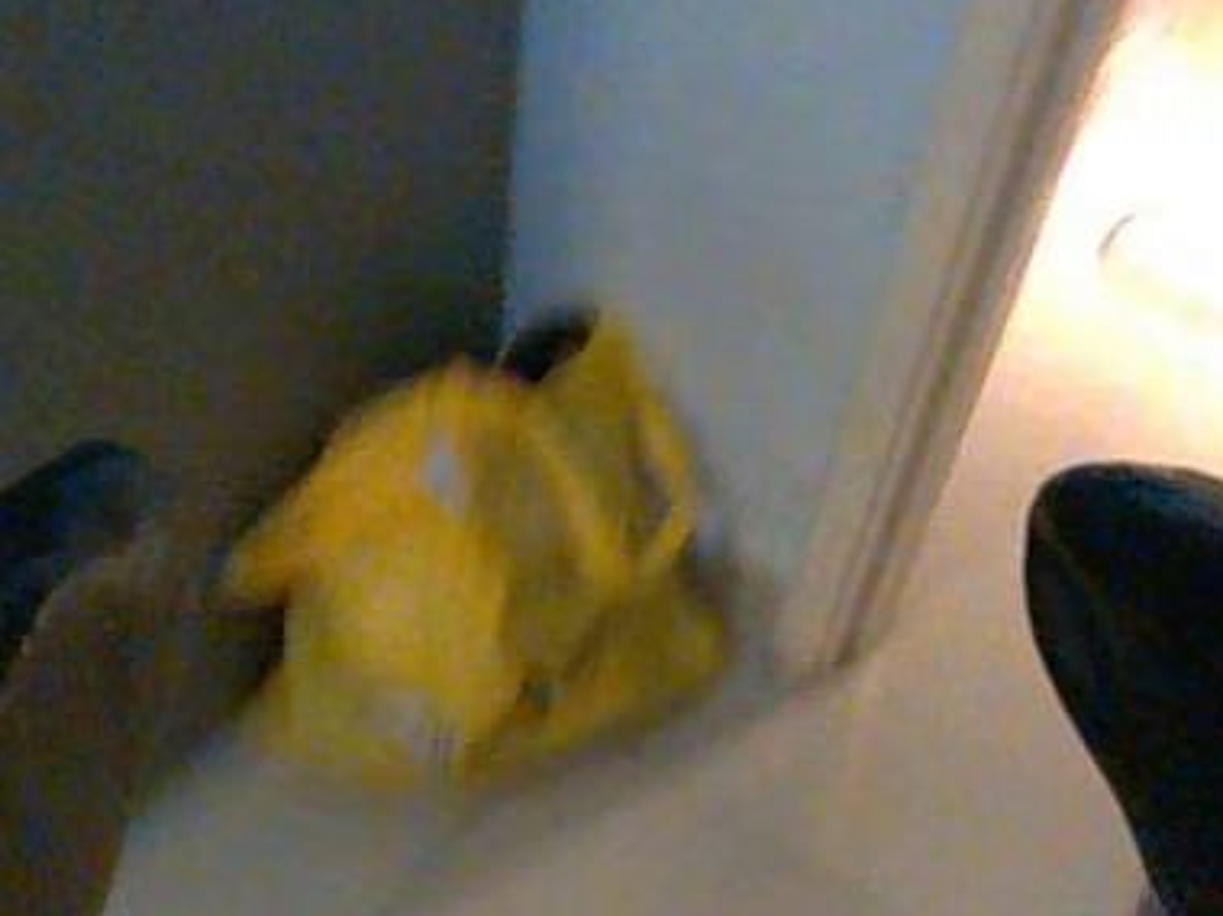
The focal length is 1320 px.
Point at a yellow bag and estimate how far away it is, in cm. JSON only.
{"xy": [485, 588], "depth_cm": 75.2}
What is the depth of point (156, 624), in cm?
9.4
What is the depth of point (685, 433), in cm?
93.2
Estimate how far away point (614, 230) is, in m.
0.88
